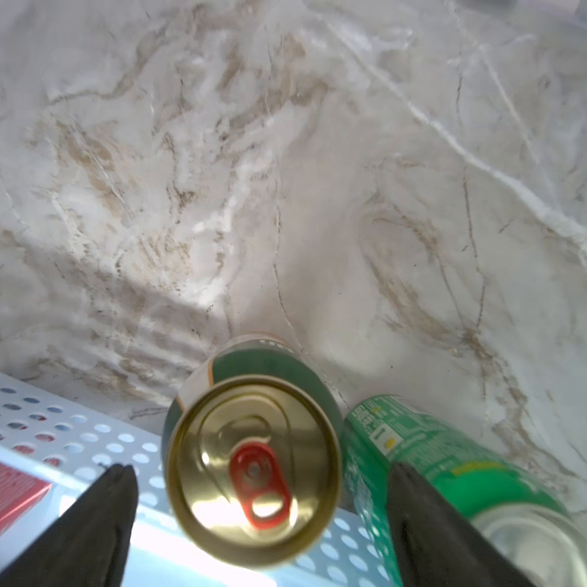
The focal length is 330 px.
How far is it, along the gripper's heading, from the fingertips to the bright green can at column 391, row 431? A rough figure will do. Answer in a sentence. Measured along the approach axis, the fingertips are short of the bright green can at column 391, row 431 by 0.05 m.
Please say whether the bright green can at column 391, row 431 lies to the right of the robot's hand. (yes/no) Yes
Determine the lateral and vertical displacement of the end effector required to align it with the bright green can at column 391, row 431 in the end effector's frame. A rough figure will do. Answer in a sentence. The in-plane displacement from the gripper axis to the bright green can at column 391, row 431 amounts to 0.06 m to the right and 0.04 m down.
